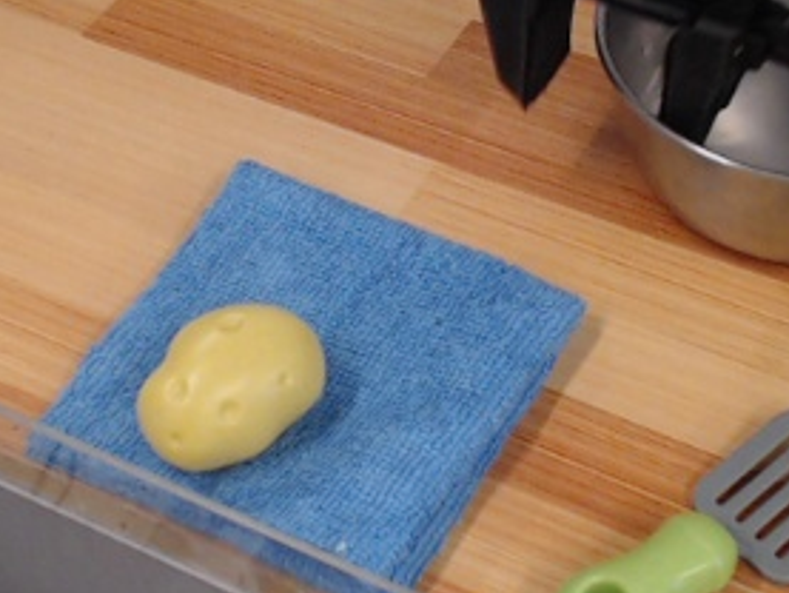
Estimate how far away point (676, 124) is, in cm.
43.9
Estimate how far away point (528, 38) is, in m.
0.45
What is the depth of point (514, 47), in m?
0.45
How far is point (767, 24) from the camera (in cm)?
41.5
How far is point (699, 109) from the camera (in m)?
0.43
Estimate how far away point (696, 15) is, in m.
0.42
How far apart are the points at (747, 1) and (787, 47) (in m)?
0.01
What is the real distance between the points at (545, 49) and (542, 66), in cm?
0.6
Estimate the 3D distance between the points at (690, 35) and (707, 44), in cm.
0.5
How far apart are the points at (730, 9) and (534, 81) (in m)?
0.07
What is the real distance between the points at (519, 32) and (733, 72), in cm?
5.7
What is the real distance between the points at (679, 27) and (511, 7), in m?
0.04
